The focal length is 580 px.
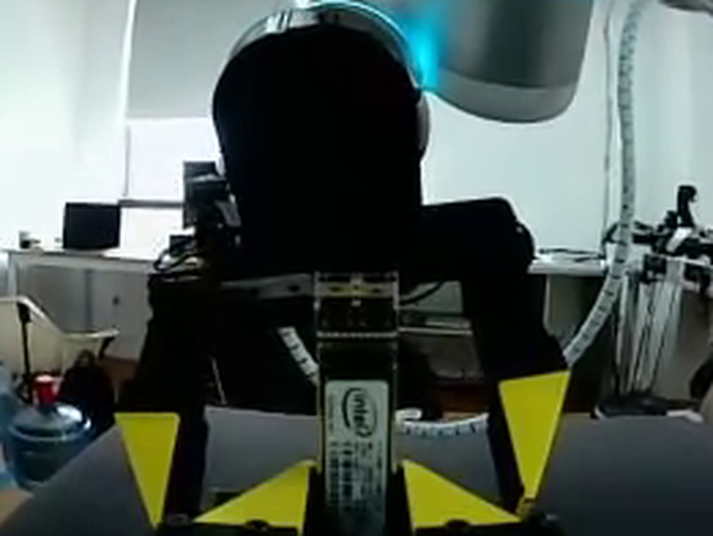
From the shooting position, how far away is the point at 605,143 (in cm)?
276.5

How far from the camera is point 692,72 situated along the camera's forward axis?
2.646 m

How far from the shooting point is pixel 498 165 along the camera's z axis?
2.837m

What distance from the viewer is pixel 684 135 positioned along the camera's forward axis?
2703 mm

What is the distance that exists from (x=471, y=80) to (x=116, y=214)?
8.519 feet

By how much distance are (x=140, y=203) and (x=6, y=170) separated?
815mm

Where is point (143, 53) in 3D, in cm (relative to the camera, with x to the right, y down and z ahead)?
(-121.6, -121.6, 295.6)

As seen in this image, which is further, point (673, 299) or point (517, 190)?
point (517, 190)

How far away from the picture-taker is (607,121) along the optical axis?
2.750 meters

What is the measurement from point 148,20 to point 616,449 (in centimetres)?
323.1

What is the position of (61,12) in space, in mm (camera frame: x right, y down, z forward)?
(-1632, -1399, 2647)

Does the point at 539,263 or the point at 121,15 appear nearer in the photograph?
the point at 539,263

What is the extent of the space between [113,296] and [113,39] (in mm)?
1504

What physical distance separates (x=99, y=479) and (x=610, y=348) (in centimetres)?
253.9

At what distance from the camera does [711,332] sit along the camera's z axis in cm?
182.0

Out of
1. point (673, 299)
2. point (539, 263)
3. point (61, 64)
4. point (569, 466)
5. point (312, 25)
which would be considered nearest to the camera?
point (312, 25)

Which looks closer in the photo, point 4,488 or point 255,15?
point 4,488

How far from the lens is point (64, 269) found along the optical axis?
2958mm

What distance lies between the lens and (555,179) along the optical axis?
9.208 feet

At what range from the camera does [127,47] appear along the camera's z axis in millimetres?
2955

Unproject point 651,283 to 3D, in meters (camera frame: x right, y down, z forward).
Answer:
(1.291, 0.073, 2.285)

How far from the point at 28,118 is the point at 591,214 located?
2.932 meters

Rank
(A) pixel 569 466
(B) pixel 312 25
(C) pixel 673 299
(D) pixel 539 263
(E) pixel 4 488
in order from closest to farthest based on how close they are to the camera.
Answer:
(B) pixel 312 25 → (A) pixel 569 466 → (E) pixel 4 488 → (C) pixel 673 299 → (D) pixel 539 263
